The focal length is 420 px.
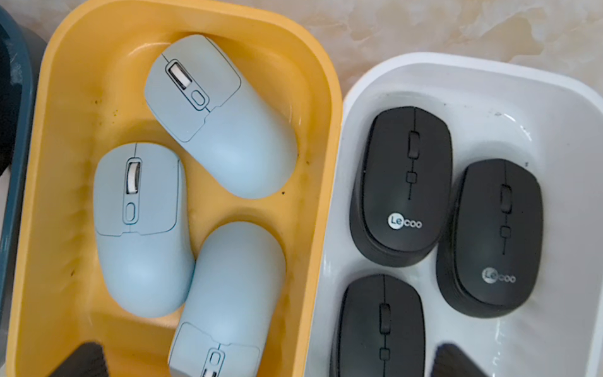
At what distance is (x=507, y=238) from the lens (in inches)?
11.03

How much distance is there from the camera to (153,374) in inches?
11.82

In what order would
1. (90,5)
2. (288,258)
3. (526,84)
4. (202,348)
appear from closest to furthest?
(90,5) → (526,84) → (202,348) → (288,258)

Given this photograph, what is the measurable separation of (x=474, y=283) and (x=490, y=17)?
0.540 ft

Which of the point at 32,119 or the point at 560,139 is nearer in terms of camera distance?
the point at 32,119

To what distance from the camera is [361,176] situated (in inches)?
10.84

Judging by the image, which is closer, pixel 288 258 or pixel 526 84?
pixel 526 84

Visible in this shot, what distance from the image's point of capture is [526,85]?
0.24 meters

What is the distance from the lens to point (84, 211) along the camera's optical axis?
27.8cm

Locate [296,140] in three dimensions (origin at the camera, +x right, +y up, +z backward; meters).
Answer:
(-0.004, 0.031, -0.280)

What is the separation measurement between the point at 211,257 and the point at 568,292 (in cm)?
21.7

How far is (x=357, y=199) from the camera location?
0.912 ft

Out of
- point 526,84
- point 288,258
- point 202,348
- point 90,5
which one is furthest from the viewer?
point 288,258

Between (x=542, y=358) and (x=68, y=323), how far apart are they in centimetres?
30.5

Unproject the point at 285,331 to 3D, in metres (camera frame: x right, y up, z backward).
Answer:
(-0.011, -0.083, -0.282)

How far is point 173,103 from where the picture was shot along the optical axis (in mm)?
249

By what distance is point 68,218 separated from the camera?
10.25 inches

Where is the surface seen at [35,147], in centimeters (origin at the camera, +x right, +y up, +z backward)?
(-14.3, 2.1, -21.6)

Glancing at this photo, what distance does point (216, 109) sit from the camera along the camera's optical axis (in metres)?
0.24

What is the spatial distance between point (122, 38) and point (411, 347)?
0.849 ft

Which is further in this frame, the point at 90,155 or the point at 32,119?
the point at 90,155

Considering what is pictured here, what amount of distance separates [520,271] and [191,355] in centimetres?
21.0

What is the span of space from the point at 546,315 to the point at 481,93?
5.35 inches
